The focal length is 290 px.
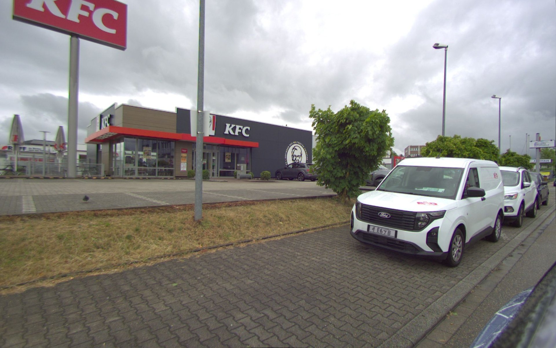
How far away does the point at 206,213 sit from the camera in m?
6.08

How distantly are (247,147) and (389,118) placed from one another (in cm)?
2265

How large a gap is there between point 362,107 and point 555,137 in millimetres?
46275

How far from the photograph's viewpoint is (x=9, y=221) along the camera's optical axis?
4245 millimetres

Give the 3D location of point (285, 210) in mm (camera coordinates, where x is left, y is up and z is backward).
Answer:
(-289, -986, -7394)

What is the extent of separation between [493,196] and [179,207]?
642cm

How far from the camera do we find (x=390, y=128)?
8.22 metres

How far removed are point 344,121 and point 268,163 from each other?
73.8ft

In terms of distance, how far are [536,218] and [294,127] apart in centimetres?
2544

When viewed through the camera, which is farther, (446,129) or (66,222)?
(446,129)

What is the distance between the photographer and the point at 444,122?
576 inches

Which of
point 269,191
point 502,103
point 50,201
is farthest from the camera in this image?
point 502,103

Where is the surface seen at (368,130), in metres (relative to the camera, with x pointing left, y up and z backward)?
(-2.51, 1.04, -7.66)

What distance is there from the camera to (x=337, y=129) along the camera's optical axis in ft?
28.1

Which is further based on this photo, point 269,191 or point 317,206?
point 269,191

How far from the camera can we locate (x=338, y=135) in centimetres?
825

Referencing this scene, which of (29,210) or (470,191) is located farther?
(29,210)

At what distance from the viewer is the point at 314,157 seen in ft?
27.3

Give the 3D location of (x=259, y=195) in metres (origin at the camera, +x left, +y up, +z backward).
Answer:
(0.50, -0.79, -9.33)

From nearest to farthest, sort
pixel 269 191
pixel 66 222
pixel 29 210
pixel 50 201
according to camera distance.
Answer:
pixel 66 222, pixel 29 210, pixel 50 201, pixel 269 191

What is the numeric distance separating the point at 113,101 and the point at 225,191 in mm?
16984

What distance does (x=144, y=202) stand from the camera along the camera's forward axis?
6878 mm

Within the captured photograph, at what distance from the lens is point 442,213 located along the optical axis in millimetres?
4513
